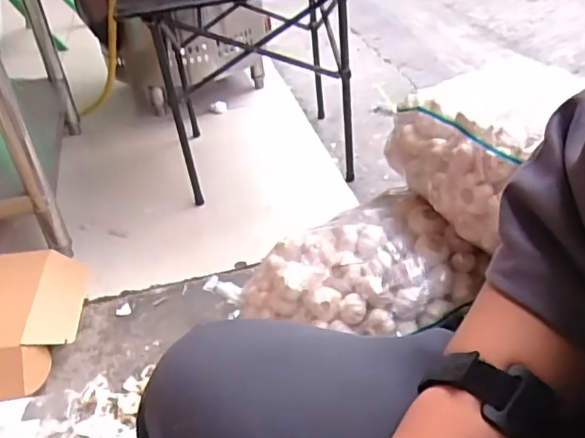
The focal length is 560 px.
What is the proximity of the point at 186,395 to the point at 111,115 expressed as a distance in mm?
1563

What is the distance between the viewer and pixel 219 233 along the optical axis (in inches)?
54.50

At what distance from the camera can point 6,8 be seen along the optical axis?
2.340 metres

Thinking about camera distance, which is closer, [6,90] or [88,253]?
[6,90]

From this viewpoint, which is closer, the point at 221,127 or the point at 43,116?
the point at 43,116

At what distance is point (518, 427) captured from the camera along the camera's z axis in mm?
279

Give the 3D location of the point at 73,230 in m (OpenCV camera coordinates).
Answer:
(-0.519, 0.027, 1.355)

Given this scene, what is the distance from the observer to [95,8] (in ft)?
5.432

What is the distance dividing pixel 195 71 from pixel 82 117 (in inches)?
14.75

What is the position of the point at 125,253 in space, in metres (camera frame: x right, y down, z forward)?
(-0.395, 0.083, 1.349)

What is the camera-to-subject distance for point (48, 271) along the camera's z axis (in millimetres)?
1087

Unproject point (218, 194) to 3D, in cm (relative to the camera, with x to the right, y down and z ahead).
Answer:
(-18.8, -6.2, 144.5)

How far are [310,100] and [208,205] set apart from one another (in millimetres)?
596

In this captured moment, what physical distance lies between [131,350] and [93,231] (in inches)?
15.22

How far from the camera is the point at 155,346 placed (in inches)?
40.54

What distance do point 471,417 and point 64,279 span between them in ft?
3.182

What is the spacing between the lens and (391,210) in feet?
2.955

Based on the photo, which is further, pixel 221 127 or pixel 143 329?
pixel 221 127

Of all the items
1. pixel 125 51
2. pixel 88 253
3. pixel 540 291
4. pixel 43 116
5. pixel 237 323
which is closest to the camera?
pixel 540 291

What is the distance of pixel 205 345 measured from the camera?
40.0 centimetres

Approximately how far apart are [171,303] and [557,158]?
0.903 m

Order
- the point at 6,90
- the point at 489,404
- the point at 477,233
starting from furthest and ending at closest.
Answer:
the point at 6,90, the point at 477,233, the point at 489,404

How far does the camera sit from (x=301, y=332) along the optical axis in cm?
41.1
